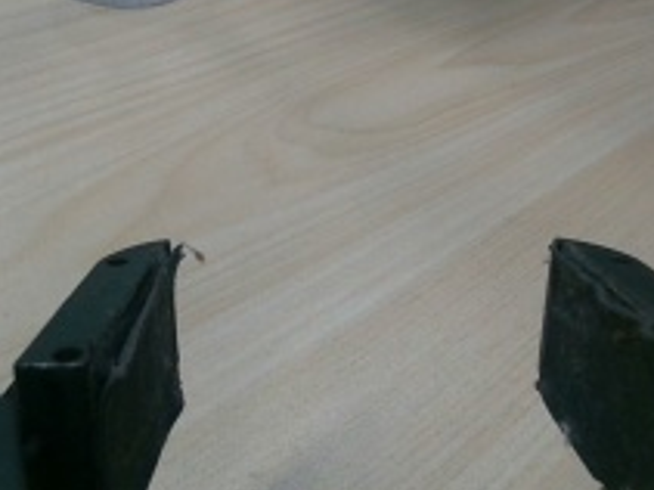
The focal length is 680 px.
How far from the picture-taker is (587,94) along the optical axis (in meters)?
0.27

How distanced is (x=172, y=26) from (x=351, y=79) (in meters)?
0.07

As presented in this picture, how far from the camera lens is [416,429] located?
0.15 metres

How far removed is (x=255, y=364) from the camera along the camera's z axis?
0.523 ft

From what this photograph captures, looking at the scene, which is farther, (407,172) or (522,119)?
(522,119)

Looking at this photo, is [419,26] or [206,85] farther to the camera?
[419,26]

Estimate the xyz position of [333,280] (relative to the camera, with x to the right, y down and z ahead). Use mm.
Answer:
(1, 10, 181)

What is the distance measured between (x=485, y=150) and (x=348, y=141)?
4.7 cm

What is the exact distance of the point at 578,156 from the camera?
23.7cm

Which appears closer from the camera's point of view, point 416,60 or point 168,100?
point 168,100

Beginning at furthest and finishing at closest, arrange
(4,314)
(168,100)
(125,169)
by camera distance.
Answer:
(168,100), (125,169), (4,314)

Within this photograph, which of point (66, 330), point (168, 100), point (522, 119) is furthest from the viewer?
point (522, 119)

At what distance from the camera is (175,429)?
0.475 ft

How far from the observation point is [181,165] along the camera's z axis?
203mm

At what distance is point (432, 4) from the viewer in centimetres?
30.1

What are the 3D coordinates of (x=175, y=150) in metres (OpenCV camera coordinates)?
(-0.047, -0.029, 0.207)

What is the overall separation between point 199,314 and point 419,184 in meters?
0.09

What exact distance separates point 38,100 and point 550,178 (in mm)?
170

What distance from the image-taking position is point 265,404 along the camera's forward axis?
0.501 feet

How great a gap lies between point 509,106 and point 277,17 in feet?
0.33

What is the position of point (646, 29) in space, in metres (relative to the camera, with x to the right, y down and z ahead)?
(0.148, -0.100, 0.314)

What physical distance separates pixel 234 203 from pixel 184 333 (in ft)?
0.16

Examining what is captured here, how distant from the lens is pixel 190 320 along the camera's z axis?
0.17 meters
